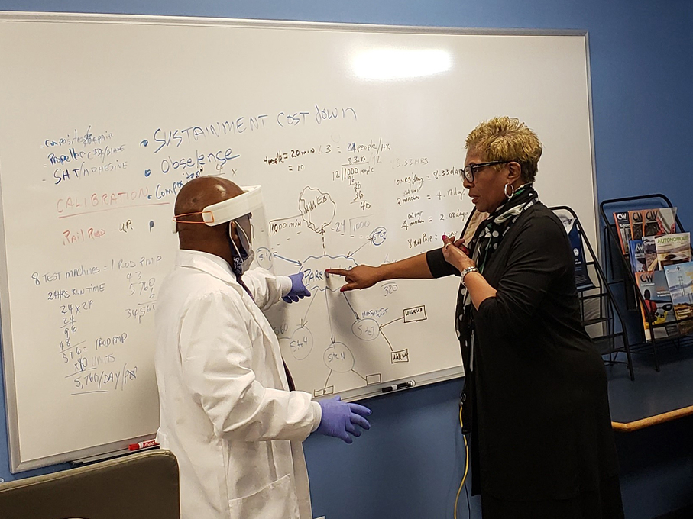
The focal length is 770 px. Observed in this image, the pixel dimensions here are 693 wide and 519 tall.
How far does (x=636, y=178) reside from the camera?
10.8 ft

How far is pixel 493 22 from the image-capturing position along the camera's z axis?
2.83 meters

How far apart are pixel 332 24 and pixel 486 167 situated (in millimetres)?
727

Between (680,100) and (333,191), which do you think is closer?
(333,191)

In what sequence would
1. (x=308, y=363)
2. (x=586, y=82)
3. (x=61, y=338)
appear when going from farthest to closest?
(x=586, y=82) > (x=308, y=363) > (x=61, y=338)

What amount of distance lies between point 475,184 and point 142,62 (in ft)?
3.25

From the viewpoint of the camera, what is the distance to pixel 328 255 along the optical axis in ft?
8.09

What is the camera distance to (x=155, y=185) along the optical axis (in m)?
2.16

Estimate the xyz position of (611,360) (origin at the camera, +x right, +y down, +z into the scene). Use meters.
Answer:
(1.10, 0.42, 3.17)

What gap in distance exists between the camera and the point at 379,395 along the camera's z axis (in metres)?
2.58

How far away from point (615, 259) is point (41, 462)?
235cm

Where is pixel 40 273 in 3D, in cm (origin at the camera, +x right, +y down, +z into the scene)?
(-80, 4, 200)

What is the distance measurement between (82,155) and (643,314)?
2249 mm

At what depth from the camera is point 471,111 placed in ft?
8.96

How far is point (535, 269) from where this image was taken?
78.1 inches

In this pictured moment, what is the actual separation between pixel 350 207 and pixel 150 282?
696 millimetres

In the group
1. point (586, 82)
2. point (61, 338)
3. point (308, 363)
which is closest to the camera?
point (61, 338)

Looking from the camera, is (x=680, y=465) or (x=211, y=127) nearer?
(x=211, y=127)

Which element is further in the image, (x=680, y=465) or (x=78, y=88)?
(x=680, y=465)

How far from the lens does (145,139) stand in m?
2.14

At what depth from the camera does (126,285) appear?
2123mm

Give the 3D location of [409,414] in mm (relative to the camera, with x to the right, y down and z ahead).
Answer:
(219, 541, 2676)

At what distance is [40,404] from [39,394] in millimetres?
26
